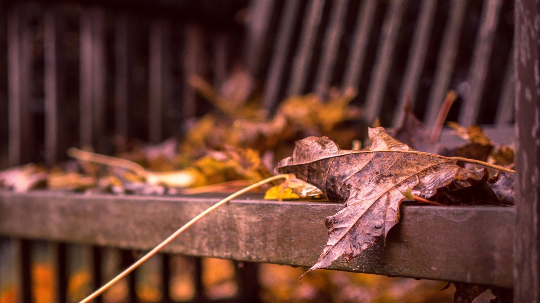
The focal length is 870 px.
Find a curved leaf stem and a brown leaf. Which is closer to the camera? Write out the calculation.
Curved leaf stem: at (151, 254), depth ≈ 68.3 cm
Brown leaf: at (367, 187), depth ≈ 61.9 cm
Compare the depths: 61.9 < 68.3
Closer to the camera: brown leaf
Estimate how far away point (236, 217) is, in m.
0.70
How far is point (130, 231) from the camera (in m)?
0.79
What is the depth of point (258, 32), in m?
1.43
